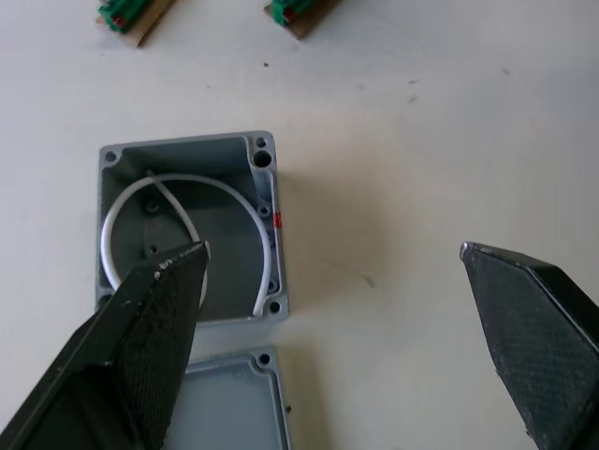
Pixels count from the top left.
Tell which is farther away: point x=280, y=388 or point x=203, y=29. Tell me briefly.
That's point x=203, y=29.

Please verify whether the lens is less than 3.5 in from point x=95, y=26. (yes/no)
No.

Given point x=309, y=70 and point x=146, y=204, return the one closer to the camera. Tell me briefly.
Point x=146, y=204 is in front.

